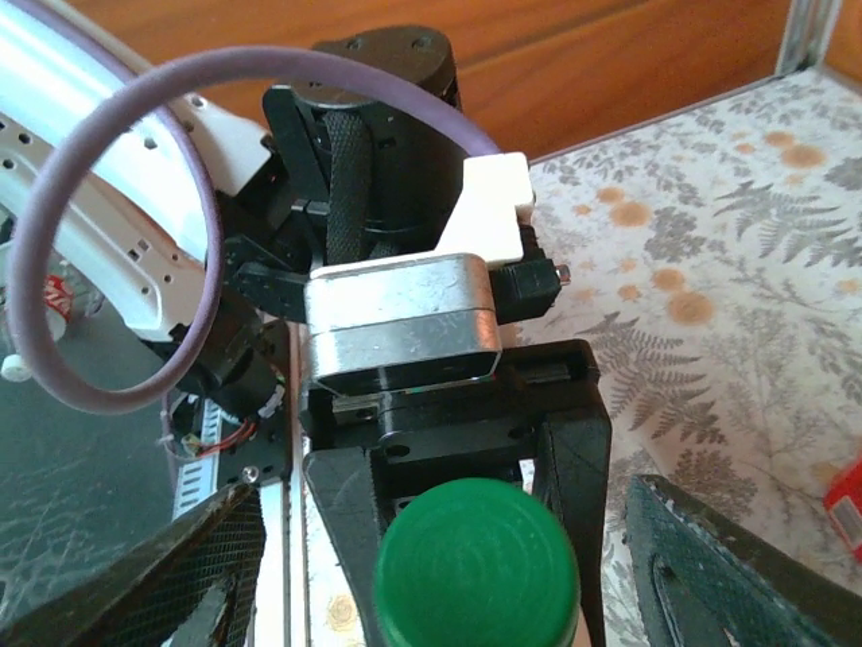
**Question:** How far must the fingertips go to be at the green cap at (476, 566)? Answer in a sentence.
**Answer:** Right now, the green cap at (476, 566) is 0.013 m from the gripper tips.

